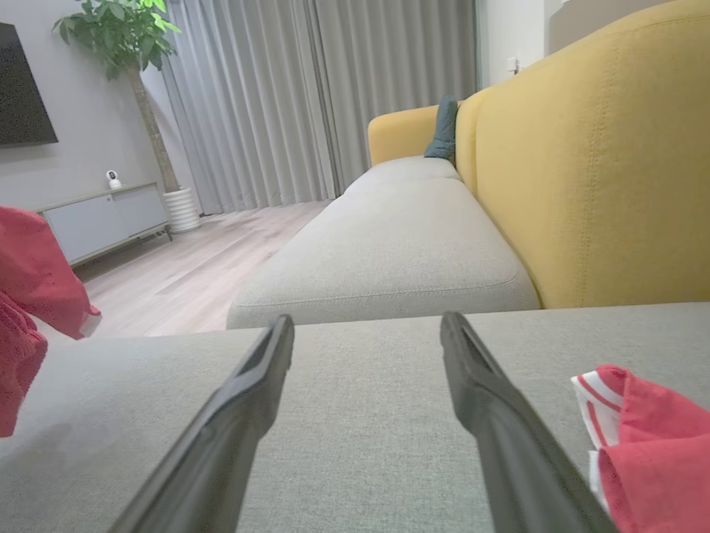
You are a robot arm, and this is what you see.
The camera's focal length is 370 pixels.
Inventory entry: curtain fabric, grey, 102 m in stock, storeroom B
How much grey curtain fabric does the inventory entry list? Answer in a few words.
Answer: 102 m
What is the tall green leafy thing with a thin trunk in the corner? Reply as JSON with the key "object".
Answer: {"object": "potted plant"}
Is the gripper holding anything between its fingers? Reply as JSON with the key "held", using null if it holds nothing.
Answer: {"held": null}
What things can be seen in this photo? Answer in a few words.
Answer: Sofa, cushion, red cloths, curtains, potted plant, cabinet, TV, small white device, gripper
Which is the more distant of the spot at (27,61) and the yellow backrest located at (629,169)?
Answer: spot at (27,61)
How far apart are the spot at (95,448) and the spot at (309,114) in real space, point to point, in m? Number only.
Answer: 3.83
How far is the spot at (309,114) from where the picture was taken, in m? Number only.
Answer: 3.74
